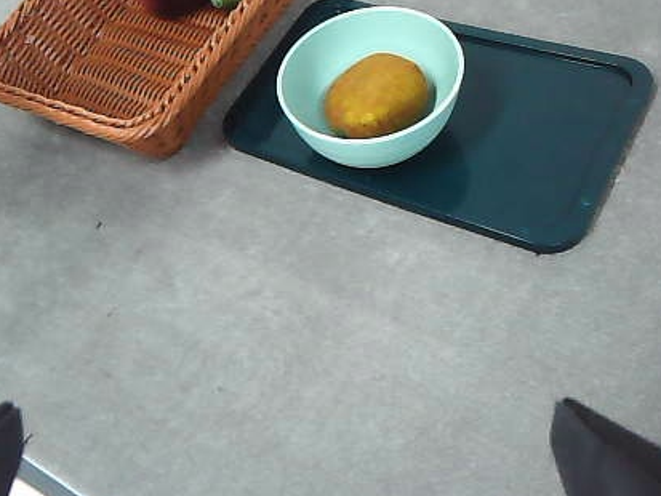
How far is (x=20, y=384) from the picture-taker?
45.1 centimetres

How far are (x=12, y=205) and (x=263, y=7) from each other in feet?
0.795

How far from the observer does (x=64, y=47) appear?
588 mm

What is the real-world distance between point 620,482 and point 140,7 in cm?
61.0

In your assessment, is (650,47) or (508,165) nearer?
(508,165)

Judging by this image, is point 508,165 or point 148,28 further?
point 148,28

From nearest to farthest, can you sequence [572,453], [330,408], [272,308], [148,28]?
1. [572,453]
2. [330,408]
3. [272,308]
4. [148,28]

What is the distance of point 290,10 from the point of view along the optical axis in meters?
0.599

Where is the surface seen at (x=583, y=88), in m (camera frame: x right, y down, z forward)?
(0.169, -0.107, 0.498)

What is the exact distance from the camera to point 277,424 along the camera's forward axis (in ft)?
1.343

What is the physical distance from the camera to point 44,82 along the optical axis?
1.899 ft

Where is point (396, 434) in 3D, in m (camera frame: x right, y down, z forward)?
(0.036, 0.102, 0.396)

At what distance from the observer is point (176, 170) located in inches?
20.76

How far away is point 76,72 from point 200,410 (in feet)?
1.074

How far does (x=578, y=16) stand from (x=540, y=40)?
0.037m

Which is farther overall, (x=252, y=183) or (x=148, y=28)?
(x=148, y=28)

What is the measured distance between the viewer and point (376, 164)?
46.7 cm

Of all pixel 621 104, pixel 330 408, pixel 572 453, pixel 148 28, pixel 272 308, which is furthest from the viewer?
pixel 148 28

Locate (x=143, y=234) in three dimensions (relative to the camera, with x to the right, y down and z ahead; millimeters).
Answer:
(-131, -10, 499)

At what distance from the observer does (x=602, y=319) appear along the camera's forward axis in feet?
1.354

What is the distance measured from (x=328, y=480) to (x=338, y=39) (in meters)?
0.293

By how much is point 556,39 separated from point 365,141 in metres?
0.186

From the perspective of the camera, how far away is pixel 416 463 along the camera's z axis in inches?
15.22
